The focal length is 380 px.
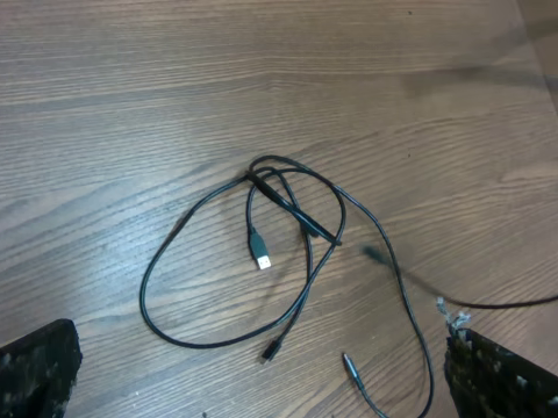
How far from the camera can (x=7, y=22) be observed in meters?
0.36

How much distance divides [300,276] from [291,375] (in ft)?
0.36

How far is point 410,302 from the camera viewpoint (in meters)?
0.52

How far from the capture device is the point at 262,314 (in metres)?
0.42

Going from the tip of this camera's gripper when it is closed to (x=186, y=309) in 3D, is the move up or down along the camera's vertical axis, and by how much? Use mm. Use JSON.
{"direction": "down", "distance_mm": 70}

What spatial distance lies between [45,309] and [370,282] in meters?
0.37

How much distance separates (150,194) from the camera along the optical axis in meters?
0.39

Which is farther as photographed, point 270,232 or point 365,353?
point 365,353

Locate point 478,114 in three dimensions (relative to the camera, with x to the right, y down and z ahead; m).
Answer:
(0.351, -0.167, 0.674)

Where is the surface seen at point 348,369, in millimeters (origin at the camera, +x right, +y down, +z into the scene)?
(84, 195, 459)

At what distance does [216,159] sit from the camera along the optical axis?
0.43m

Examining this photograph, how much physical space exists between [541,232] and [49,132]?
78.3cm

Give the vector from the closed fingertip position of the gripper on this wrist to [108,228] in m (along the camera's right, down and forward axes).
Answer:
(-0.164, -0.015, 0.272)

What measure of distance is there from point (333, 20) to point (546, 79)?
1.778 ft

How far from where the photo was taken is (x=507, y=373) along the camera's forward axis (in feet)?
0.24

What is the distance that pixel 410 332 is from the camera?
513mm

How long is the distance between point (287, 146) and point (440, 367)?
36.8 centimetres

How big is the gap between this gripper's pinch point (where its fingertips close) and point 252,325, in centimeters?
33.5

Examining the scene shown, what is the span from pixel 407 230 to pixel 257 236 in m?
0.24

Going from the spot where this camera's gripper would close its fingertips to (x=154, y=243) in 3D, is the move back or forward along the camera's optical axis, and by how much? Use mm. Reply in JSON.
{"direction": "forward", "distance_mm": 288}

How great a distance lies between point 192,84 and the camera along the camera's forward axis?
0.44 m

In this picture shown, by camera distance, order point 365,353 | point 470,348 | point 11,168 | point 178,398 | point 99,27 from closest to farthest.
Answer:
1. point 470,348
2. point 11,168
3. point 178,398
4. point 99,27
5. point 365,353

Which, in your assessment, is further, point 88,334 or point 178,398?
point 178,398

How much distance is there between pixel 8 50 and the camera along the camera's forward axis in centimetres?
35.5

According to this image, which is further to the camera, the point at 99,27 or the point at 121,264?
the point at 99,27

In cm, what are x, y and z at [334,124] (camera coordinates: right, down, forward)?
(7.5, -11.5, 52.0)

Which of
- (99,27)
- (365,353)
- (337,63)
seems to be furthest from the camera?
(337,63)
